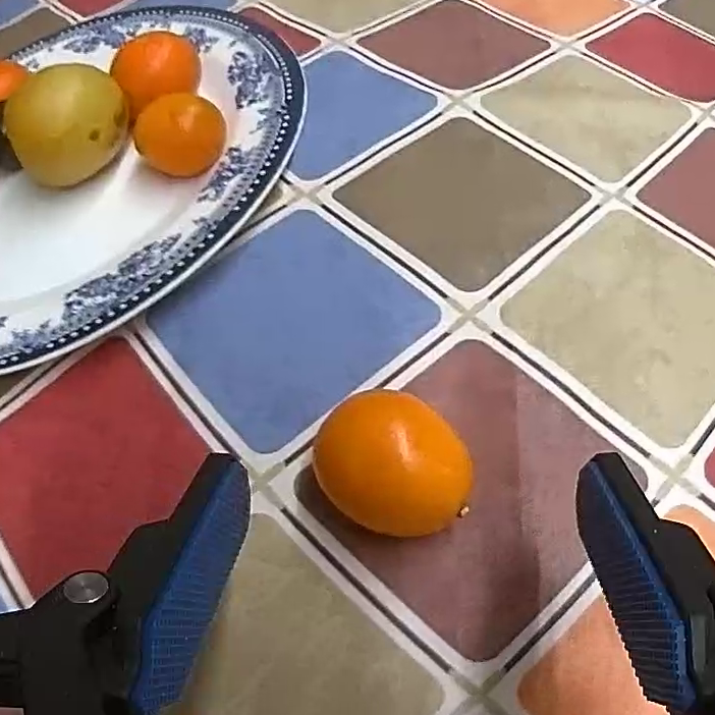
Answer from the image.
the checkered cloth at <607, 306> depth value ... 19 centimetres
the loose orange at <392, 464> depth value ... 13 centimetres
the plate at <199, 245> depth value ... 18 centimetres
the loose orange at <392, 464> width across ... 4 centimetres
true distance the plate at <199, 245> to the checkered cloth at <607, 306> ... 13 centimetres
